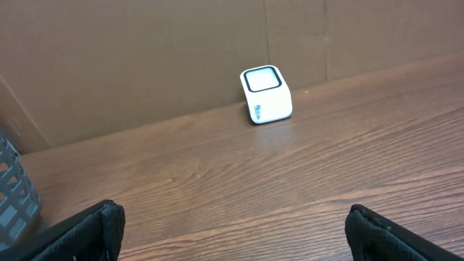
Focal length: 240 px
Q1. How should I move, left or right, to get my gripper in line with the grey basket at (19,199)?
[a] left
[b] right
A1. a

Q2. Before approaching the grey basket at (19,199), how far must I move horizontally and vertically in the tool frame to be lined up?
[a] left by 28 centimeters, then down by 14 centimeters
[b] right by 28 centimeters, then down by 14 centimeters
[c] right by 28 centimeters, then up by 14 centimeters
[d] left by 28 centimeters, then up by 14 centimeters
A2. a

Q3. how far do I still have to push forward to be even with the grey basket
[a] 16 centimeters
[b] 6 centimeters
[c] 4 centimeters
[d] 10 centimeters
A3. a

